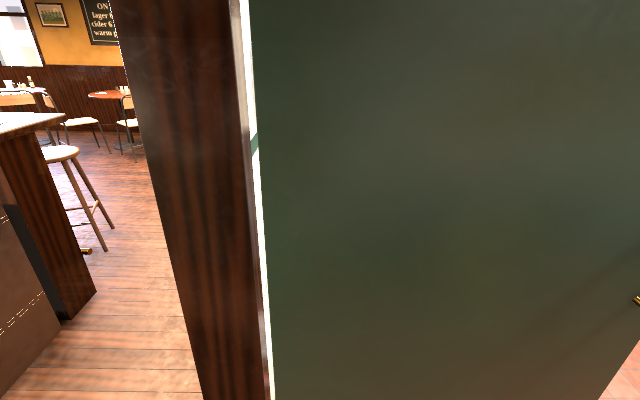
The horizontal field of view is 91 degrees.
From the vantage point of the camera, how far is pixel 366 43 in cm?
47.4

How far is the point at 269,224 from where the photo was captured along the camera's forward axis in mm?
611

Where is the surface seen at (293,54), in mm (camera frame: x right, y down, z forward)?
(-40, -221, 478)

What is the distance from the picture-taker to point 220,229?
669mm

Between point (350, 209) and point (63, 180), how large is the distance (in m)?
4.115

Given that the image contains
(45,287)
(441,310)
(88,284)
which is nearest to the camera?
(441,310)

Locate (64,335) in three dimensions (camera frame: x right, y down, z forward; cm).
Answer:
(-137.6, 73.0, 169.1)

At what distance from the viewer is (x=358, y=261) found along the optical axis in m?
0.659

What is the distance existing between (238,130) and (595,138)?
63.6cm

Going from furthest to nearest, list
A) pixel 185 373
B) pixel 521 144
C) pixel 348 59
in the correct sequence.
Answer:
pixel 185 373
pixel 521 144
pixel 348 59

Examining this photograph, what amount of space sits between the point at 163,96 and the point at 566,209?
0.788 meters

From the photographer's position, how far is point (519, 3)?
0.458m

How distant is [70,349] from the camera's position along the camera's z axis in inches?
63.66

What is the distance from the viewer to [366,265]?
0.665 m

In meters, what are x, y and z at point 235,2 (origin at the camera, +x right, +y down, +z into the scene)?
(-0.139, -0.326, 0.518)

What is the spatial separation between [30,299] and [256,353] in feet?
4.642

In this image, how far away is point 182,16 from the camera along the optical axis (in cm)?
49.2

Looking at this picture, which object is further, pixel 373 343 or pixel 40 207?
pixel 40 207

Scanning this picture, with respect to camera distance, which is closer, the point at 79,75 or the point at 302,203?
the point at 302,203

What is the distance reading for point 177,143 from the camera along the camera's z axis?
58.4 cm

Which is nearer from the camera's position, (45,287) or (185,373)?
(185,373)

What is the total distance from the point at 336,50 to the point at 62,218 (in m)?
1.907

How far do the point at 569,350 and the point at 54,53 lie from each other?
6689 mm
